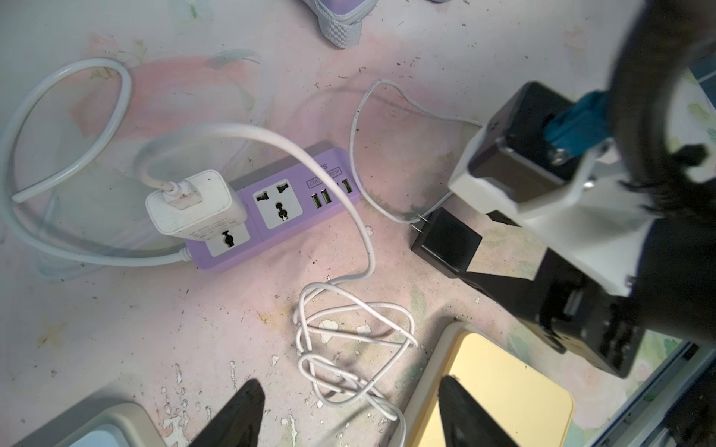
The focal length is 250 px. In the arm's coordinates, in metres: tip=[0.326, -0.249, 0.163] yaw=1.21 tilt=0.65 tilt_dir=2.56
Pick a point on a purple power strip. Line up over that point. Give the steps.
Purple power strip: at (307, 185)
Spot straight below the gripper: (324, 322)
Offset right in the picture ≈ -0.020 m
Offset up in the picture ≈ 0.115 m
Picture right, in the arm's axes = (cos(yaw), sin(yaw)) = (cos(1.21), sin(1.21)) = (0.353, 0.936)
Picture up, in the arm's axes = (-sin(yaw), cos(yaw)) = (-0.936, 0.353)
Move = offset right * picture right + offset up * picture up = -0.020 * (0.353, 0.936) + 0.115 * (-0.936, 0.353) = (-0.115, 0.022) m
Target = tip + move = (0.326, -0.249) + (-0.115, 0.022) = (0.211, -0.227) m
Distance to move = sqrt((-0.115)^2 + 0.022^2) = 0.117 m
Lined up to begin with (within 0.02 m)? 0.117 >= 0.02, so no
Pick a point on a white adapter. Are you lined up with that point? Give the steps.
White adapter: at (197, 222)
Spot straight below the gripper: (324, 322)
Offset right in the picture ≈ -0.085 m
Offset up in the picture ≈ 0.069 m
Picture right, in the arm's axes = (cos(yaw), sin(yaw)) = (cos(1.21), sin(1.21)) = (0.353, 0.936)
Picture up, in the arm's axes = (-sin(yaw), cos(yaw)) = (-0.936, 0.353)
Move = offset right * picture right + offset up * picture up = -0.085 * (0.353, 0.936) + 0.069 * (-0.936, 0.353) = (-0.095, -0.055) m
Target = tip + move = (0.326, -0.249) + (-0.095, -0.055) = (0.231, -0.304) m
Distance to move = sqrt((-0.095)^2 + (-0.055)^2) = 0.110 m
Lined up (within 0.02 m)? 0.110 >= 0.02, so no
